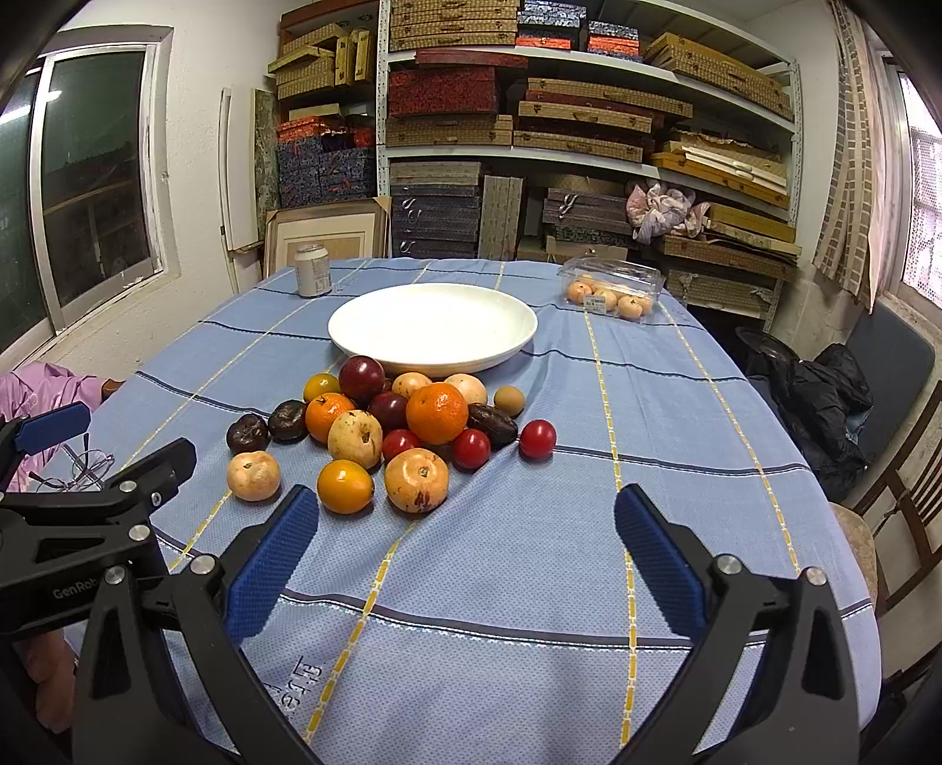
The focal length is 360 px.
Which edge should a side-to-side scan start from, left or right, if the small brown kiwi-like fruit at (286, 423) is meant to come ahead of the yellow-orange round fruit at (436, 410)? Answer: Left.
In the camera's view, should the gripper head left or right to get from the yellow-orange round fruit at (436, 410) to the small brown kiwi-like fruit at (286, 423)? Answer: Left.
